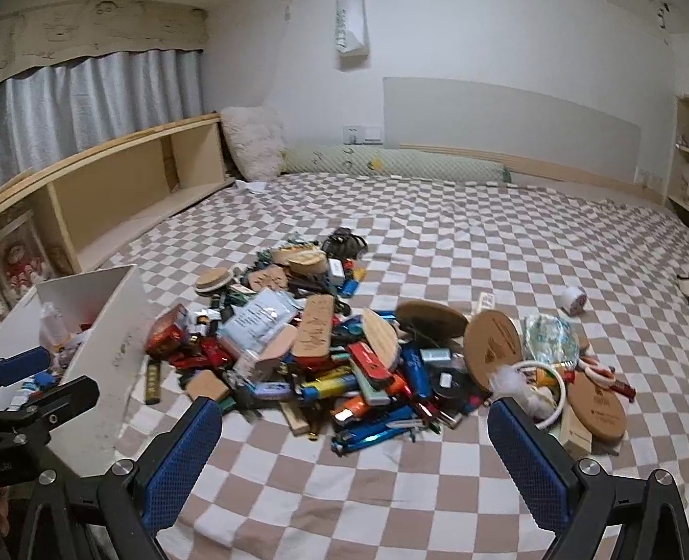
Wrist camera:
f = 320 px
The z-distance from the camera to point (435, 291) is 50.3 centimetres.
The additional distance from the camera to point (601, 303), beyond point (193, 459), is 35.2 centimetres.
Of point (574, 125) and point (303, 352), the camera is closer to point (303, 352).
Of the two, point (366, 278) and point (527, 412), the one nearest the camera is point (527, 412).
